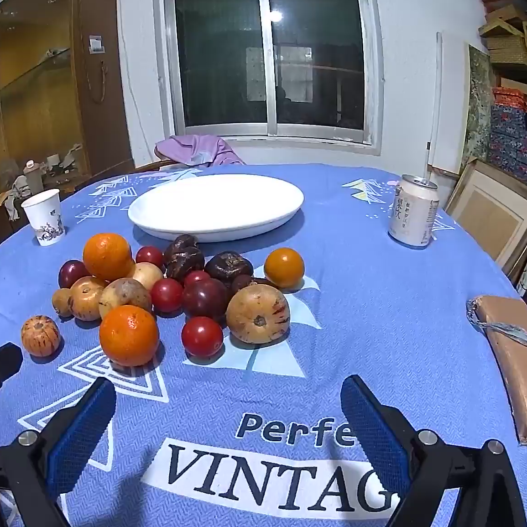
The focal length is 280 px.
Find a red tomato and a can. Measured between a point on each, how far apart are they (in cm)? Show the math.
Red tomato: at (200, 333), depth: about 19.8 cm
Can: at (416, 195), depth: about 28.3 cm
Difference in the image plane: about 30.2 cm
Depth difference = 28.3 - 19.8 = 8.5 cm
Straight-line distance = sqrt(difference in the image plane^2 + depth difference^2) = sqrt(30.2^2 + 8.5^2) = 31.4 cm
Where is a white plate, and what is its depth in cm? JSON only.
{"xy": [218, 207], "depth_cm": 43.4}
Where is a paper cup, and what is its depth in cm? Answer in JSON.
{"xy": [41, 210], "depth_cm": 36.7}
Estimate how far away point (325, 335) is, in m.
0.218
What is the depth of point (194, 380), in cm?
19.1
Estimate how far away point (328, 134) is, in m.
1.296
